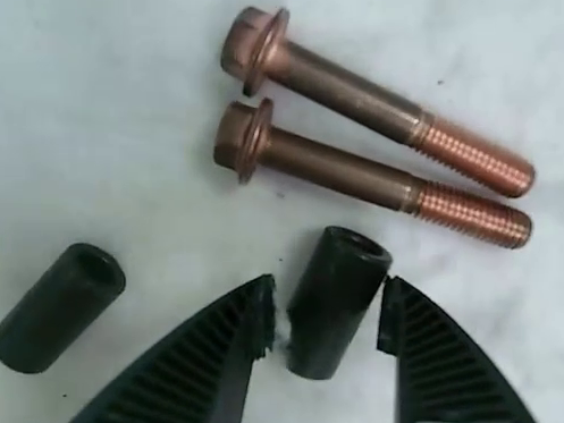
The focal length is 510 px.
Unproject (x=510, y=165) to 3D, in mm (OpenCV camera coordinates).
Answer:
(53, -11, 117)

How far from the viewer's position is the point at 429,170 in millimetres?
125

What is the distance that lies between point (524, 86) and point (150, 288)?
11.0cm

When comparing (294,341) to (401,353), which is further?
(294,341)

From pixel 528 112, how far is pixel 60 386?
0.151 meters

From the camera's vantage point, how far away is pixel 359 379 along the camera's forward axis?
5.43 inches

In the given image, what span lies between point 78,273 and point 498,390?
10.2 centimetres

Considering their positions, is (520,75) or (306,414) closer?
(520,75)

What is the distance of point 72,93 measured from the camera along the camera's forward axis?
0.463 ft

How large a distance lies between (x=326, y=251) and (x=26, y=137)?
0.089 metres

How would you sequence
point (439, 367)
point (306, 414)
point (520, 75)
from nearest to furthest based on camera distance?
point (439, 367)
point (520, 75)
point (306, 414)

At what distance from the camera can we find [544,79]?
11.7 centimetres

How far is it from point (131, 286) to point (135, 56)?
0.206ft

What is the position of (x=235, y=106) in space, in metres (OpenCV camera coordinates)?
(-0.011, -0.025, 0.122)

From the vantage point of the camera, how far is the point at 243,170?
120 mm

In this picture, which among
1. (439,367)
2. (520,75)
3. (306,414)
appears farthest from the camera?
(306,414)

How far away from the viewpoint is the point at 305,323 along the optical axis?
0.127m

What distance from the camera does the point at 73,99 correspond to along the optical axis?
141 mm

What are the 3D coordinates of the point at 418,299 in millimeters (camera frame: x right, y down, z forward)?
(31, 20, 115)

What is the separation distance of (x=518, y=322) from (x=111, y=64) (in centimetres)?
12.4

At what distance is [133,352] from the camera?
0.150m

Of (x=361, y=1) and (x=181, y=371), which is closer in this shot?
(x=181, y=371)

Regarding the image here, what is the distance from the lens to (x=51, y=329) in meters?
0.136
